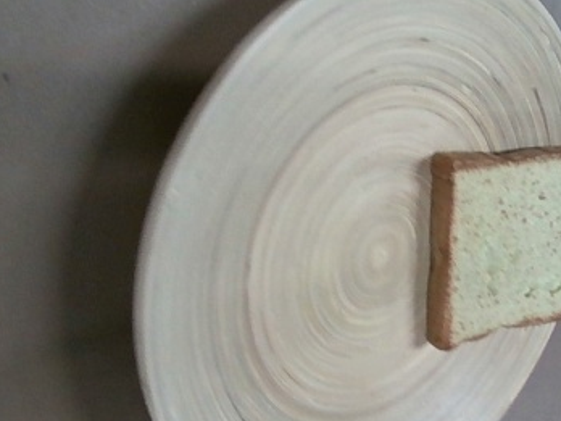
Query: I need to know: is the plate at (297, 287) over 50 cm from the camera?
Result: No.
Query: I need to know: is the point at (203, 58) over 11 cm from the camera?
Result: Yes.
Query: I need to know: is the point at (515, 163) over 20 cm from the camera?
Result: Yes.
